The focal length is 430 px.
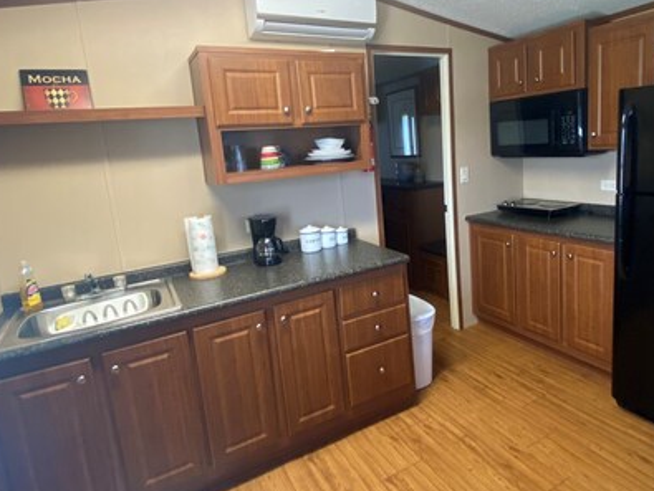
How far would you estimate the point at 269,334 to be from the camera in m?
2.02

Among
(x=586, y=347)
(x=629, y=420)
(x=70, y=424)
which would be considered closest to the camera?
(x=70, y=424)

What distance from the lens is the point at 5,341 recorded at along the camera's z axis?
5.85 ft

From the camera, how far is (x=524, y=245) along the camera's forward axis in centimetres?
276

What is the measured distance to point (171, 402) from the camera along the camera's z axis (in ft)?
6.27

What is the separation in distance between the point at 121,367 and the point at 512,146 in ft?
8.84

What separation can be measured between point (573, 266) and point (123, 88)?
8.74 feet

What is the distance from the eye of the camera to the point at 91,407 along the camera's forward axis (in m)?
1.80

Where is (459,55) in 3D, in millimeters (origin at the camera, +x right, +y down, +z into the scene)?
(958, -1370, 2853)

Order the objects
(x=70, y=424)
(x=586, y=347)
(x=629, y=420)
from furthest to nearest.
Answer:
(x=586, y=347) > (x=629, y=420) > (x=70, y=424)

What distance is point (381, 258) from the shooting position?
89.3 inches

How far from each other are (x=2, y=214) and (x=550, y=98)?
9.97 feet

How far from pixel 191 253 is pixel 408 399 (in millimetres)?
1431

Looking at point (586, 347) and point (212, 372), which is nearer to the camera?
point (212, 372)

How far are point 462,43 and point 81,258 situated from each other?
2684 mm

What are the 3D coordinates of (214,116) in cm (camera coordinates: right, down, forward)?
(-51, -62, 202)

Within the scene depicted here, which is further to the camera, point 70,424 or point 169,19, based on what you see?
point 169,19

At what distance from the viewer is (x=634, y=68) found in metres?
2.11

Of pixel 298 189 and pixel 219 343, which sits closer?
pixel 219 343

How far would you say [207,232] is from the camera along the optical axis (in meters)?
2.22

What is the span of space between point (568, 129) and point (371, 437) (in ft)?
7.11

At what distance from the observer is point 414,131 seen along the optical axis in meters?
3.92

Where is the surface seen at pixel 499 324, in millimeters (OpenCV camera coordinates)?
(1332, 592, 3177)
